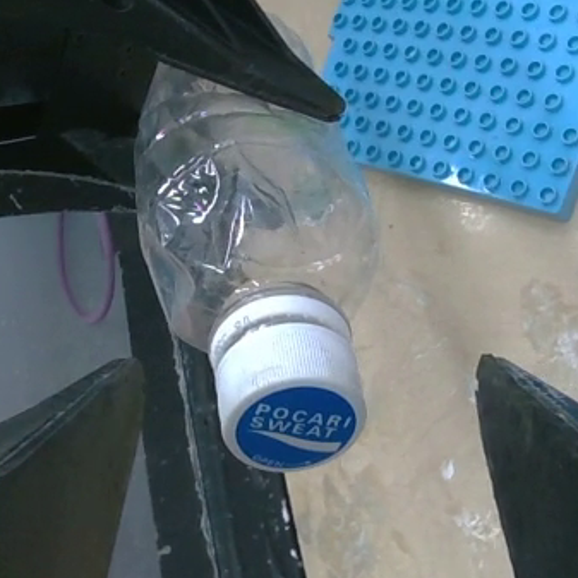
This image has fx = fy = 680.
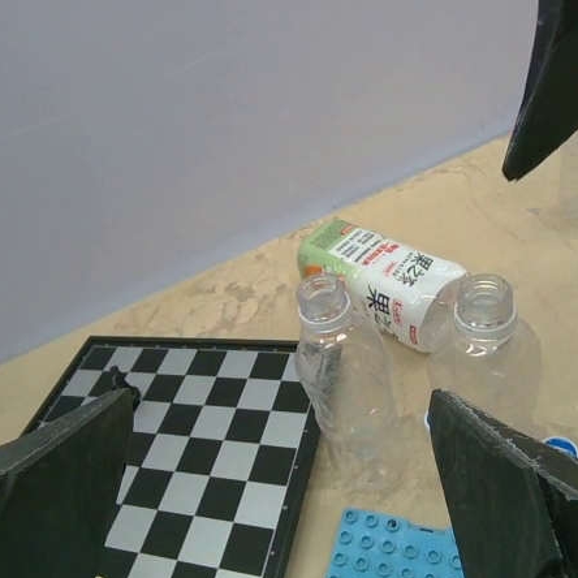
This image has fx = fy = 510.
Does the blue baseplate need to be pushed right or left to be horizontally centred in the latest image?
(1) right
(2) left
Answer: (2) left
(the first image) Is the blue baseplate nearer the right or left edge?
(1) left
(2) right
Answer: (2) right
